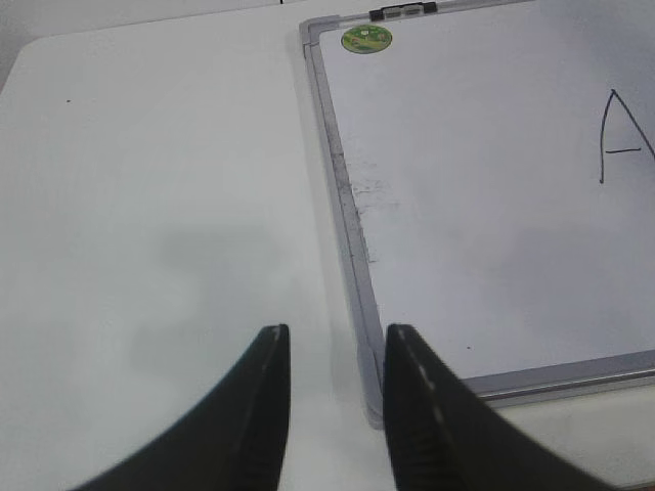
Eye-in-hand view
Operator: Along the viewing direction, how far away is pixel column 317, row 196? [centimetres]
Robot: 40.8 centimetres
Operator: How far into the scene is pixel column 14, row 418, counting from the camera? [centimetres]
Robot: 31.4 centimetres
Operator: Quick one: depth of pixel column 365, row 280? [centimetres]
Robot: 34.9 centimetres
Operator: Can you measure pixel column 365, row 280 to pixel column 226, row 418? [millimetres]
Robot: 274 millimetres
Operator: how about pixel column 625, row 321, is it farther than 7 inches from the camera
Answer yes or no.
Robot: Yes
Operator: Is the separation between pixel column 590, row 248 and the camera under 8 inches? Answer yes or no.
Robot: No
